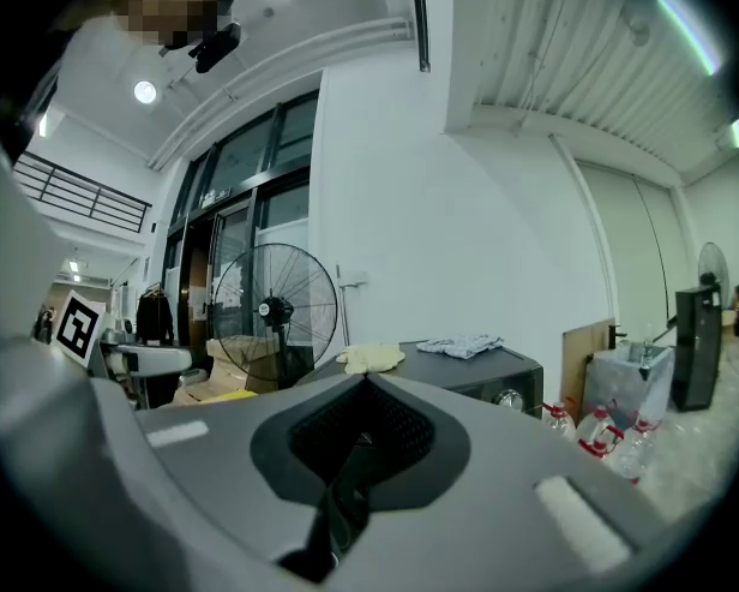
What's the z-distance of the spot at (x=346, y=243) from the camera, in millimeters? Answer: 1205 mm.
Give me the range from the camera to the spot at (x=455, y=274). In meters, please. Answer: 1.046 m.
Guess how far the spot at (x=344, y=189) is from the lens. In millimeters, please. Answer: 1232 mm.
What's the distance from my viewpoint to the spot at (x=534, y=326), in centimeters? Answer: 91.7 cm.
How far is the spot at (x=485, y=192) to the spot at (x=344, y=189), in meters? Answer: 1.016 m.
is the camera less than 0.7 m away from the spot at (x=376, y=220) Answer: No.
